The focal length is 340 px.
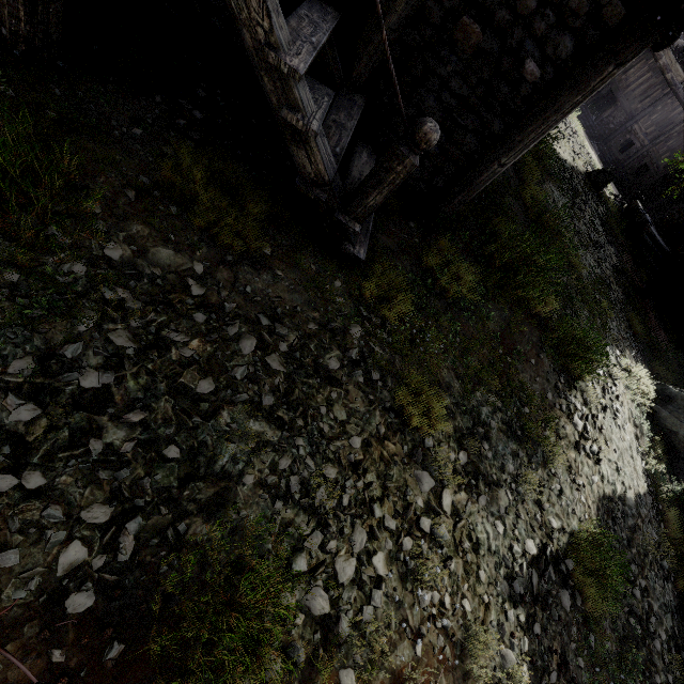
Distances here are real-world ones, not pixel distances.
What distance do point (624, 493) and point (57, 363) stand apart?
8.91 m

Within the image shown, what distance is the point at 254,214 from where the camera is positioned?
3.81 meters

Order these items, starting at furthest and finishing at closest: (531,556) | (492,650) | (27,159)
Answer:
(531,556), (492,650), (27,159)

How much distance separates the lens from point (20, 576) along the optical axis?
6.39 feet

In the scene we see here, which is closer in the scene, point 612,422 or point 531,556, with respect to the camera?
point 531,556

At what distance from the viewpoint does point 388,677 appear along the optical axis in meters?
2.81

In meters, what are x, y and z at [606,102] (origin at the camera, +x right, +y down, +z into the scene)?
(24.80, -22.49, 32.06)

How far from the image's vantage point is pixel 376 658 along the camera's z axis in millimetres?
2799

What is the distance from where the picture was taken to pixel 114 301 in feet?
9.29

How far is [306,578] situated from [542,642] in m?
3.44

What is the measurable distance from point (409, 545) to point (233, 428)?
2210mm

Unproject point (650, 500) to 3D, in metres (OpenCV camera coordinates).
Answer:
(6.54, 3.37, 7.25)

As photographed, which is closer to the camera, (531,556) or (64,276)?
(64,276)

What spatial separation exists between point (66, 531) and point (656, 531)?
972 cm

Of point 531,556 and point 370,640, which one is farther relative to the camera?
point 531,556

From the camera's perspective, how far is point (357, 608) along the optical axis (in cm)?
300

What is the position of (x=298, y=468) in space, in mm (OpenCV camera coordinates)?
(-402, 1177, 3178)

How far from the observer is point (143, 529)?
2365mm

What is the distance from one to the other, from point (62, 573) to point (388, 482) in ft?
8.93

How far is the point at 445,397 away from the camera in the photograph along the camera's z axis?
4.61m

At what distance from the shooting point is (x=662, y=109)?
2466cm

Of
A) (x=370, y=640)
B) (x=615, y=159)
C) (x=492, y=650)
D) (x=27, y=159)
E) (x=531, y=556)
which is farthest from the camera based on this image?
(x=615, y=159)

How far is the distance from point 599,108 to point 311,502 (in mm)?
45178
